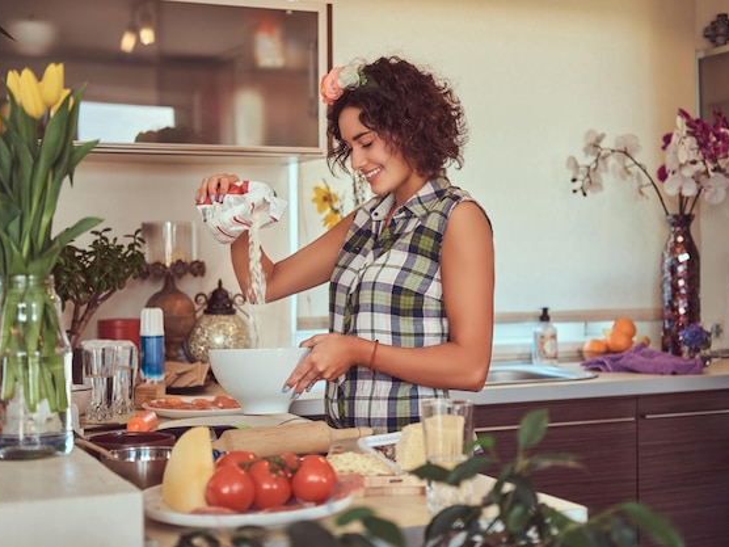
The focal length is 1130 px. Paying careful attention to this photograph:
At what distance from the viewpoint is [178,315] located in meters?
3.45

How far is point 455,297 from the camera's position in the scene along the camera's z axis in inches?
84.5

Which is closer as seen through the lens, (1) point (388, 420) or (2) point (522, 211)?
(1) point (388, 420)

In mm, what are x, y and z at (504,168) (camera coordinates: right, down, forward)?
(500, -376, 4060)

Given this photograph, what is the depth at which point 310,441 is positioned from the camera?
1.77 m

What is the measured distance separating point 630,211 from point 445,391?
7.18 ft

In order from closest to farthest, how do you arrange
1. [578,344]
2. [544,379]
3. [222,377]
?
[222,377], [544,379], [578,344]

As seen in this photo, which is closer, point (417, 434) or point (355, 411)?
point (417, 434)

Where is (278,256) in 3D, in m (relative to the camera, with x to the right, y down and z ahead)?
(-0.28, -0.06, 3.74)

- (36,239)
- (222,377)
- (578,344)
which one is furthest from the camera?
(578,344)

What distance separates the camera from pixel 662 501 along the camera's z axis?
11.4 feet

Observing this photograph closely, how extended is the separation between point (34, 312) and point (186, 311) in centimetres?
205

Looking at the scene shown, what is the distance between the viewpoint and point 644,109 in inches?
168

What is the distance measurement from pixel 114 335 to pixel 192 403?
31.4 inches

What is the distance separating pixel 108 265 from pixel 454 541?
6.39ft

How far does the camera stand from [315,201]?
12.2 ft

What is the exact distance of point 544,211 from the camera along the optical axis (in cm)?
413

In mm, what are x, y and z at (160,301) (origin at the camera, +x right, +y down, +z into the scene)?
(-623, 84, 3470)

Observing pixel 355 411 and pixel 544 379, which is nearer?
pixel 355 411

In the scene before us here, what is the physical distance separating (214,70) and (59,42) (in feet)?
1.44

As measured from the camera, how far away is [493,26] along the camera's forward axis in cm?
404

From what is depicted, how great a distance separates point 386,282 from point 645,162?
7.69 feet

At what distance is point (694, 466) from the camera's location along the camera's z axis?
353cm
